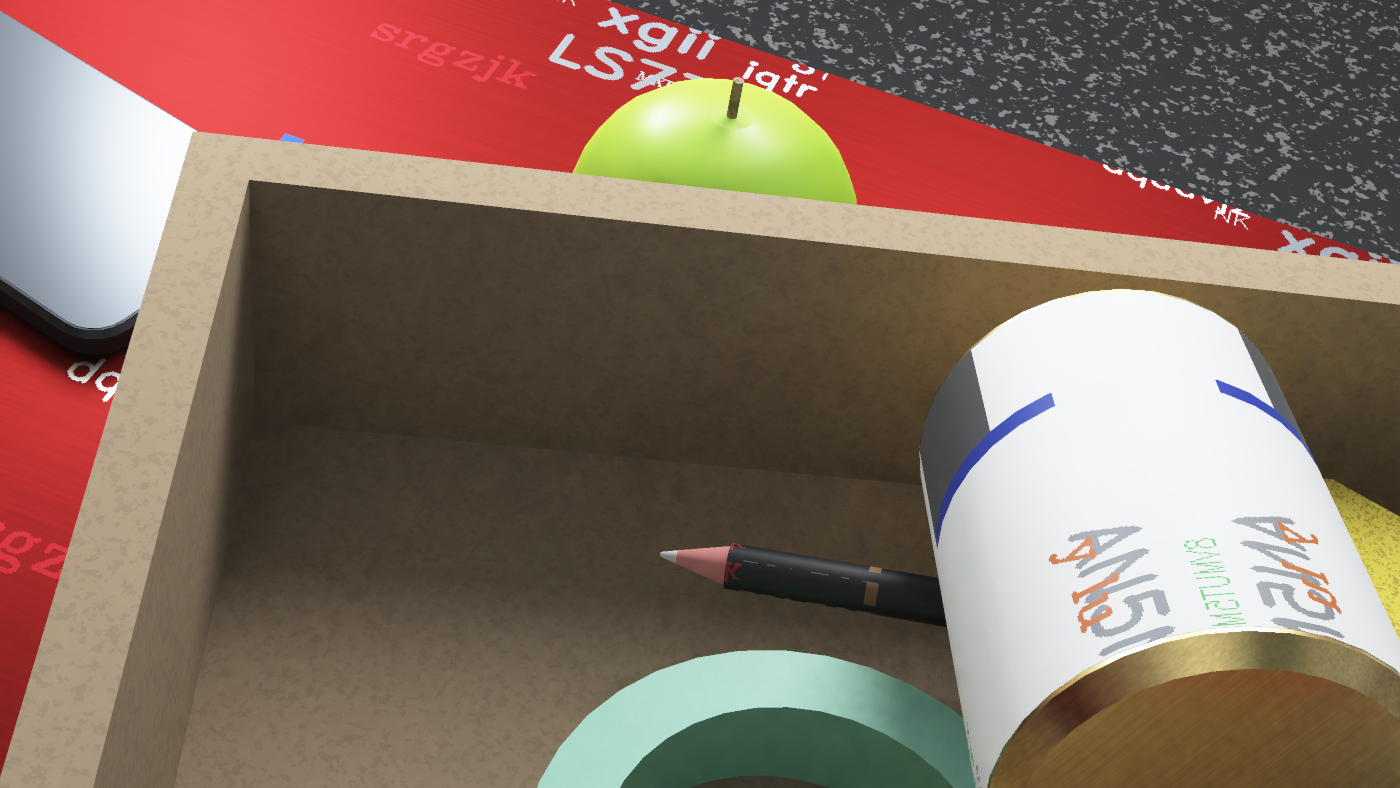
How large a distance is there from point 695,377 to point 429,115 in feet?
0.488

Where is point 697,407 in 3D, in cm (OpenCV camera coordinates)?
(-0.1, 0.3, 44.7)

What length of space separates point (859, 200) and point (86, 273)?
20.9 cm

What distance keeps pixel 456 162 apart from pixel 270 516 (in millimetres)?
90

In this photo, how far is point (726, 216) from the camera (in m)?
0.413

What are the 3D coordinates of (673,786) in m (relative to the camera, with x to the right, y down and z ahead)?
(-0.005, 0.079, 0.392)

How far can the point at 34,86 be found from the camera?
1.692ft

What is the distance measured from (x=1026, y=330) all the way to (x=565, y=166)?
0.198 m

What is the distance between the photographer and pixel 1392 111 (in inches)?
75.89

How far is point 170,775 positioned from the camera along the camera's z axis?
37.3cm

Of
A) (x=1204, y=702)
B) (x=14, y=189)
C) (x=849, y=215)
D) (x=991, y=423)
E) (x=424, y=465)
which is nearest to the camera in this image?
(x=1204, y=702)

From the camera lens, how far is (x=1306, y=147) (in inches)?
73.28

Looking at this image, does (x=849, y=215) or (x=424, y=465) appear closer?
(x=849, y=215)

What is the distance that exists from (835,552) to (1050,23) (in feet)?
5.224

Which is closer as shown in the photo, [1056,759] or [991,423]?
[1056,759]

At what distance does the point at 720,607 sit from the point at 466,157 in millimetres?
168

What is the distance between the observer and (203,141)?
1.332 feet

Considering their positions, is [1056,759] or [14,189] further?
[14,189]

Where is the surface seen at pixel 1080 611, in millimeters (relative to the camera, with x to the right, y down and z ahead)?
(60, 34, 307)

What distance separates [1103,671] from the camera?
0.968 ft

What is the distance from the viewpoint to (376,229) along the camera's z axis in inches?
16.10

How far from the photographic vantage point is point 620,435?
453 mm

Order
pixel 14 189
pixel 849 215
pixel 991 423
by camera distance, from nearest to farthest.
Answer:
pixel 991 423
pixel 849 215
pixel 14 189
